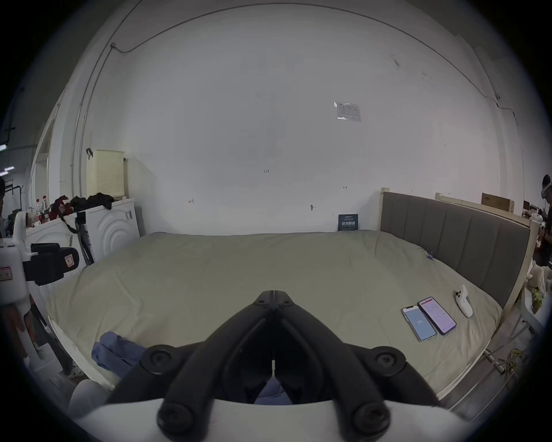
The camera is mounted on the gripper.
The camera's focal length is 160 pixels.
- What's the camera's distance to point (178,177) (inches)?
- 46.3 inches
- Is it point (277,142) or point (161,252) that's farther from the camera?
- point (277,142)
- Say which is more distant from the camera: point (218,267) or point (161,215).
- point (161,215)
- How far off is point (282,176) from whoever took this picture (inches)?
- 46.0 inches
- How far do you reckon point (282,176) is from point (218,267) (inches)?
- 30.7 inches
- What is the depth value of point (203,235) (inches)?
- 45.4 inches
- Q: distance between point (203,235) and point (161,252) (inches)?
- 14.6 inches
